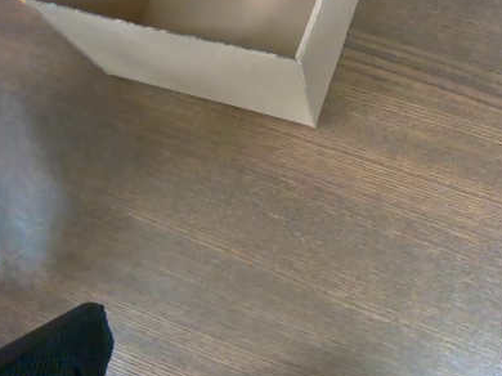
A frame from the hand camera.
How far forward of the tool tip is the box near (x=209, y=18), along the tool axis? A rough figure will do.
The box near (x=209, y=18) is 0.32 metres ahead.
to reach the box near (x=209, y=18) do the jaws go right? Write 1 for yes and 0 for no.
0
